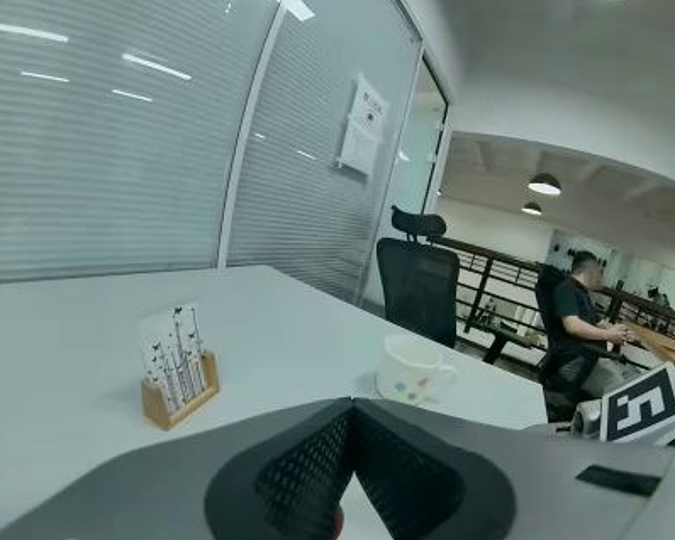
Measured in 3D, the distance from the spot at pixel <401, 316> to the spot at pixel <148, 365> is 107.6 cm.
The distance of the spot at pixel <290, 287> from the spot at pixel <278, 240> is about 32.9 cm.
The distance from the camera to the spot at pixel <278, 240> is 109.8 cm.
